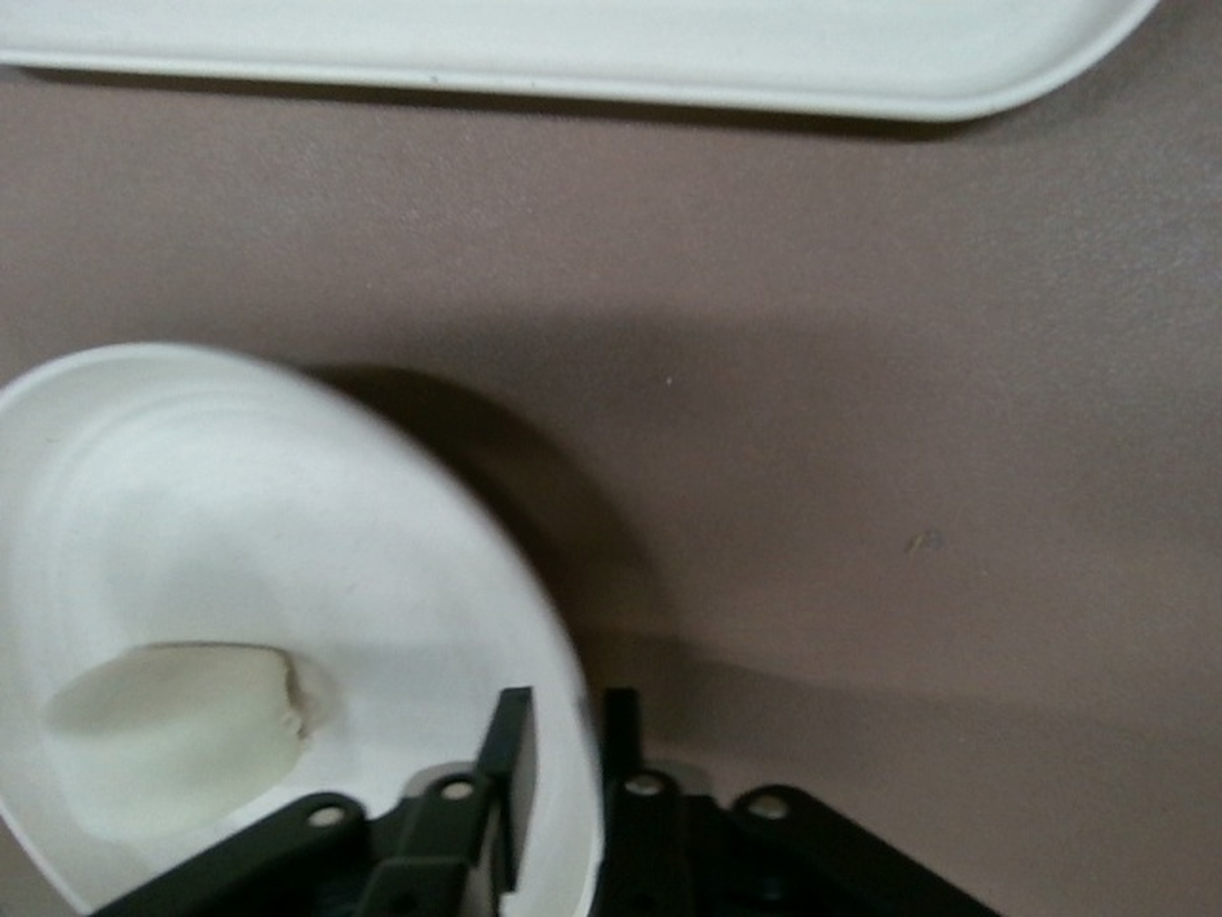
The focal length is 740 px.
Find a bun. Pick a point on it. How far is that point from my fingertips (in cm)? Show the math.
Where the fingertips would meet: pixel (567, 730), depth ≈ 16.4 cm
Bun: pixel (172, 717), depth ≈ 17.7 cm
Ahead = object depth - fingertip depth = 17.7 - 16.4 = 1.3 cm
Right of the fingertips ≈ -9.6 cm
Down from the fingertips ≈ 0.2 cm
Straight-line distance = sqrt(ahead^2 + right^2 + down^2) = sqrt(1.3^2 + (-9.6)^2 + 0.2^2) = 9.7 cm
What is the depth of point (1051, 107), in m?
0.136
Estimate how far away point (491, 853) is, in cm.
11.2
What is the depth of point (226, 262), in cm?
19.5
